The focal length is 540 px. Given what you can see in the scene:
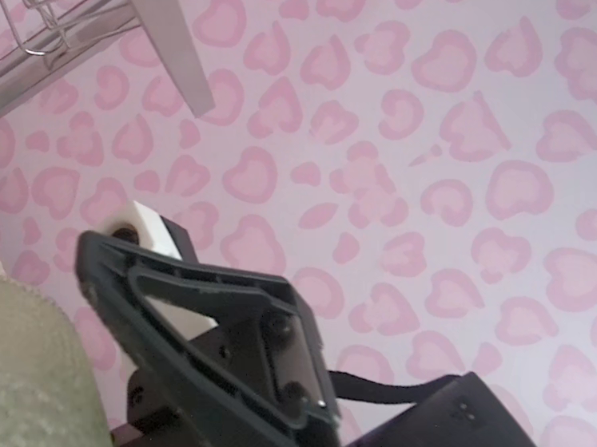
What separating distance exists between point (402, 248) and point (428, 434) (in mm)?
541

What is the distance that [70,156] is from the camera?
0.723 metres

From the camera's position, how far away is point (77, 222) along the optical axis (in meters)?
0.720

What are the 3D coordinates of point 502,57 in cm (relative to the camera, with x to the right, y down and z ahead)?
(22.5, -18.5, 76.9)

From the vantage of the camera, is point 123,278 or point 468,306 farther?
point 468,306

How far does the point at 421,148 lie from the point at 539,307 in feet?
0.737

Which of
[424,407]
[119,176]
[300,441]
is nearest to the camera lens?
[300,441]

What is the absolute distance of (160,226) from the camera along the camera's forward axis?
22.7 cm

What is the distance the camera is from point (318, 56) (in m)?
0.752

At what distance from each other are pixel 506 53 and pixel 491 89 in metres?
0.043

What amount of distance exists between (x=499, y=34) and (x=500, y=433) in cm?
64.3

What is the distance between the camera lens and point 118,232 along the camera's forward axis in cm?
22.4

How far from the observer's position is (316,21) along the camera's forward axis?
75.2cm

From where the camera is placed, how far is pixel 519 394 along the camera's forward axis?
0.756m

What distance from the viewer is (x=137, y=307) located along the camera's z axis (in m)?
0.116

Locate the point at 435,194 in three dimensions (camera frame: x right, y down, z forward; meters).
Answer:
(0.153, -0.032, 0.758)

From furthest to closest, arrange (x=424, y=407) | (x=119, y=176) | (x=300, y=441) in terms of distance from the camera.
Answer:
(x=119, y=176) → (x=424, y=407) → (x=300, y=441)

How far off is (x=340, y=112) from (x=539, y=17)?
241 mm

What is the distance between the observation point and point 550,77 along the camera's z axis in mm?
773

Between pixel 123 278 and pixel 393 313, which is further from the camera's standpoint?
pixel 393 313

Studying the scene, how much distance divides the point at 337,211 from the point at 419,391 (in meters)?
0.503

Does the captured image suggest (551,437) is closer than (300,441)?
No

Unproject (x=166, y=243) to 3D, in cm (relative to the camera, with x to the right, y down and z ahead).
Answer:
(-5.6, 0.8, 22.2)
